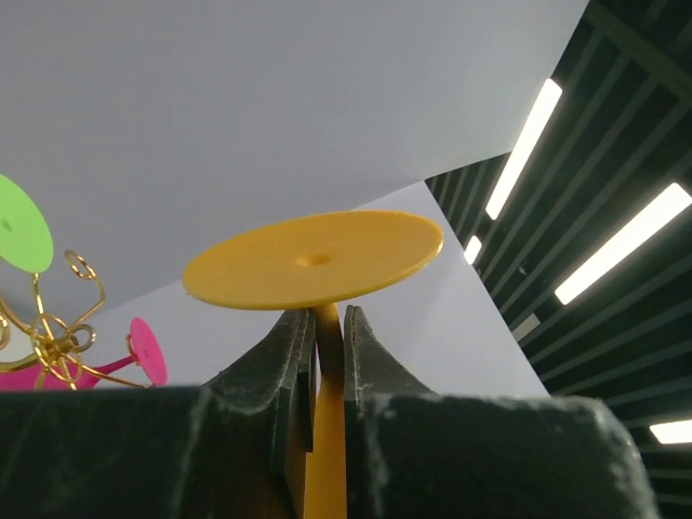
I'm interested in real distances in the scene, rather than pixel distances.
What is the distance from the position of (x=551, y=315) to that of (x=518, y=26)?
2.815m

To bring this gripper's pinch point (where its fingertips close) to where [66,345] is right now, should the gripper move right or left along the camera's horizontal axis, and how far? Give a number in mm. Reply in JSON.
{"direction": "left", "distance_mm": 205}

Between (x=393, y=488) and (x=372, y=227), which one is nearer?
(x=393, y=488)

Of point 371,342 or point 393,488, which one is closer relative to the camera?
point 393,488

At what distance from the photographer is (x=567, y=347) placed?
3.170 m

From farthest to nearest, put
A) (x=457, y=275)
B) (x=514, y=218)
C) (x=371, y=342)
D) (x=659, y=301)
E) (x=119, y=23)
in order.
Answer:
(x=514, y=218)
(x=659, y=301)
(x=457, y=275)
(x=119, y=23)
(x=371, y=342)

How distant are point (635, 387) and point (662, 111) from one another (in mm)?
1754

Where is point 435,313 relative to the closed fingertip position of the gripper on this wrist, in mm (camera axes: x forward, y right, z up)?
(830, 200, -98)

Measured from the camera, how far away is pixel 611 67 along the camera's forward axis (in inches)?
88.90

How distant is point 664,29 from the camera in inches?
79.05

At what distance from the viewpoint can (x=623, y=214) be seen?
96.49 inches

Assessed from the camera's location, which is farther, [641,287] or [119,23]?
[641,287]

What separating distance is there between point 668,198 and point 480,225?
5.133 ft

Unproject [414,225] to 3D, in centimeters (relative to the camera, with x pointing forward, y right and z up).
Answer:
(13.2, 2.0, 1.2)

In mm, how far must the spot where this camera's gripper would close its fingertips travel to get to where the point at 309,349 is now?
48

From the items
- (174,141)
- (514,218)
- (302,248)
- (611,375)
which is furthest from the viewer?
(514,218)

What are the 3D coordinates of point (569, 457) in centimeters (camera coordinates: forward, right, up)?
(3.0, 1.6, -1.4)

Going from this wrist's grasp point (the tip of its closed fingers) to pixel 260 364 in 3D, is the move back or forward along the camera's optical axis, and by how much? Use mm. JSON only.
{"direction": "back", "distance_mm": 61}

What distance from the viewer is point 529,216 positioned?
3.117 m

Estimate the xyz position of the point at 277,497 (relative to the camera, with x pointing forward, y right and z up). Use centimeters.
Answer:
(6.2, -1.1, -3.4)

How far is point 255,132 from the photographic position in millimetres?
723

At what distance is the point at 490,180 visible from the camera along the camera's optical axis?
329.4cm

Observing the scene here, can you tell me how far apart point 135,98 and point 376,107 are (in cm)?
41.1

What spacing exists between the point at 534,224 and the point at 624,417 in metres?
1.497

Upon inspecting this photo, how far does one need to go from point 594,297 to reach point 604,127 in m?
1.119

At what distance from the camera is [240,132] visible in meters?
0.709

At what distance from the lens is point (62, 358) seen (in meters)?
0.313
